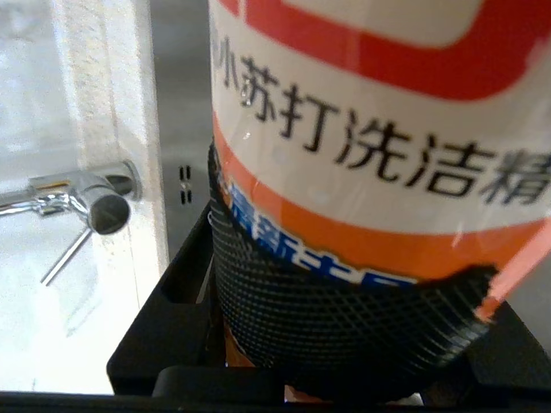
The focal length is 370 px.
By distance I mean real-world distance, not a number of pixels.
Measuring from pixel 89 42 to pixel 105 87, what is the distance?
50 millimetres

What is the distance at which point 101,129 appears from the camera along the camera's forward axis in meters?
0.460

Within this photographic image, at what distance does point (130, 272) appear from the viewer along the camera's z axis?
0.552m

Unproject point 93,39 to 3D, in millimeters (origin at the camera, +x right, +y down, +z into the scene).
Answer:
(-205, -188, 420)

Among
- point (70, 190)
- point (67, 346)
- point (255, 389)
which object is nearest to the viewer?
point (255, 389)

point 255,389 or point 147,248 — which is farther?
point 147,248

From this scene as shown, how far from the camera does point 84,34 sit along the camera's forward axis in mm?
417

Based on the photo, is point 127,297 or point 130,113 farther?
point 127,297

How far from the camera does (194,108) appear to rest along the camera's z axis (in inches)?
16.54

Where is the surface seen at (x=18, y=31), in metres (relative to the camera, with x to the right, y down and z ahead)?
(-0.267, -0.181, 0.387)

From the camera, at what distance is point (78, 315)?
1.760ft

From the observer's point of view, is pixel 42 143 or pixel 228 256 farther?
pixel 42 143

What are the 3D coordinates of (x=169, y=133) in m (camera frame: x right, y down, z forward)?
(-0.118, -0.081, 0.413)

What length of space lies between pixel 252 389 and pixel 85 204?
1.217 ft

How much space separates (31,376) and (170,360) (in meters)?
0.589

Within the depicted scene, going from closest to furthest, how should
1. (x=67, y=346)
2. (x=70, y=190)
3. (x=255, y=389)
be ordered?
(x=255, y=389) → (x=70, y=190) → (x=67, y=346)

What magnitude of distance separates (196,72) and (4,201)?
237mm

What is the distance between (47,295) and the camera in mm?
499

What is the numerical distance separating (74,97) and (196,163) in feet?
0.524

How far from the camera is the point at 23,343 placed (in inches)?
19.63

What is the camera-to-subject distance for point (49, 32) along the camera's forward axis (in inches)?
15.87

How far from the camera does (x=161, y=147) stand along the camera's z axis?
41.5 centimetres

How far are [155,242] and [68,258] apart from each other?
13.4 centimetres
